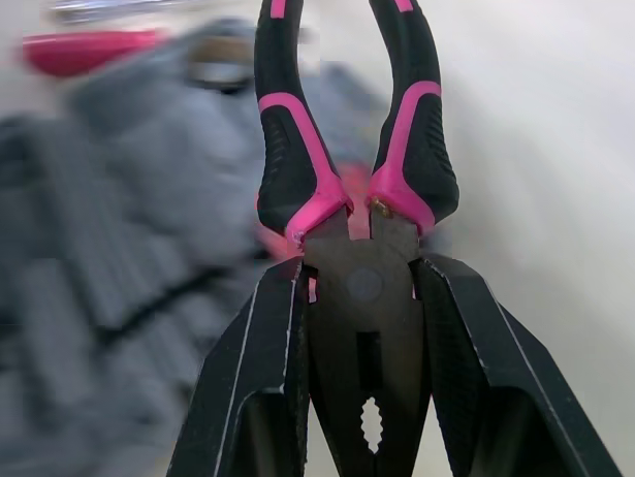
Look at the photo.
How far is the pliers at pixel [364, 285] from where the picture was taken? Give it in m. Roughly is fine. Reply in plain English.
Looking through the camera, the pliers at pixel [364, 285] is about 0.09 meters away.

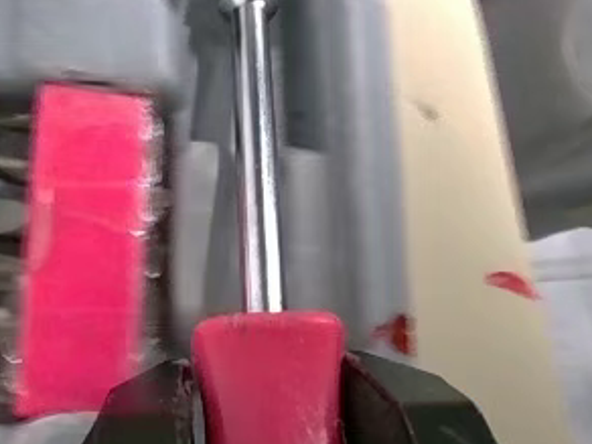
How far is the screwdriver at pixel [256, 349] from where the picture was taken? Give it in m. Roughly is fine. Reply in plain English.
Looking through the camera, the screwdriver at pixel [256, 349] is about 0.09 meters away.

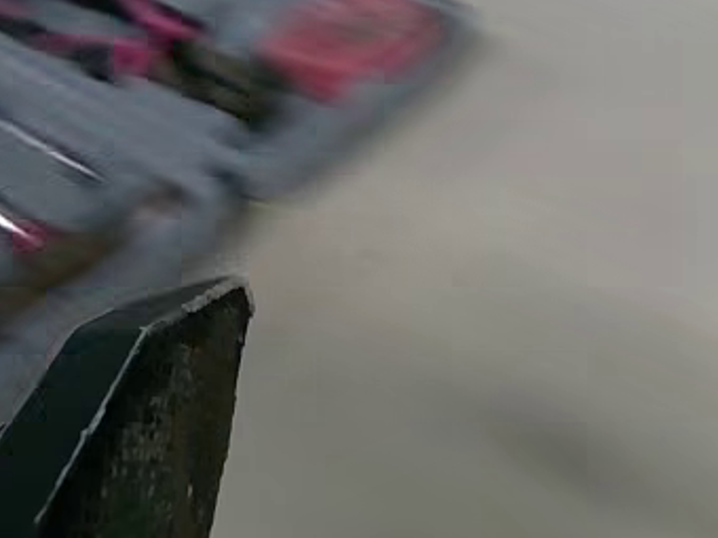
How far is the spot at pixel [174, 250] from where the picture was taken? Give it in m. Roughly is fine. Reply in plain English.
Looking through the camera, the spot at pixel [174, 250] is about 0.24 meters away.

